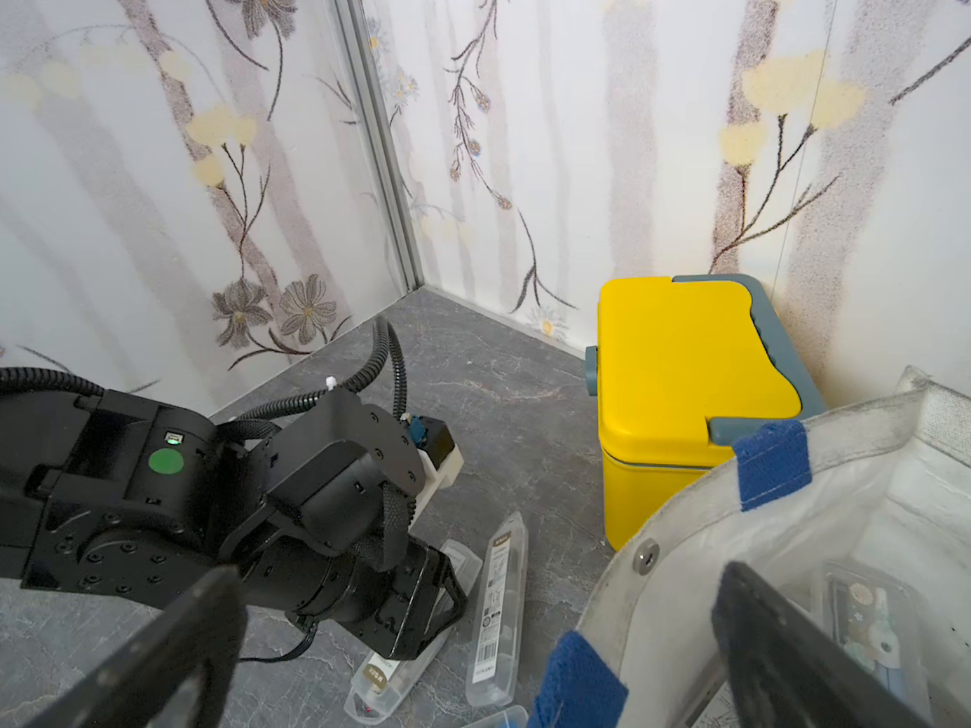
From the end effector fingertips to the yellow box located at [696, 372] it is 350 mm.
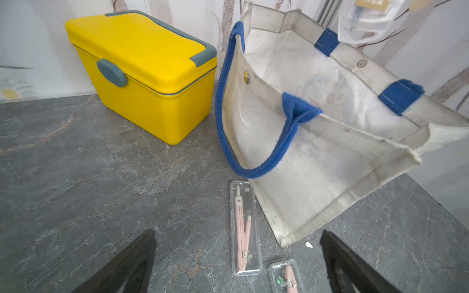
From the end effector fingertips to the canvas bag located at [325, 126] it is 106 mm.
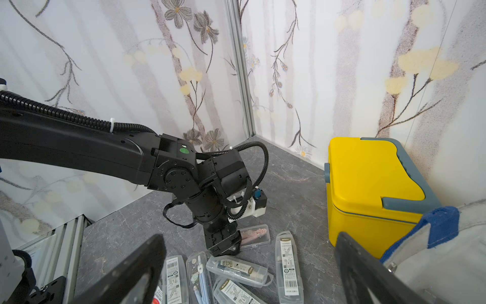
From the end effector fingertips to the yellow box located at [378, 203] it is 303 mm.
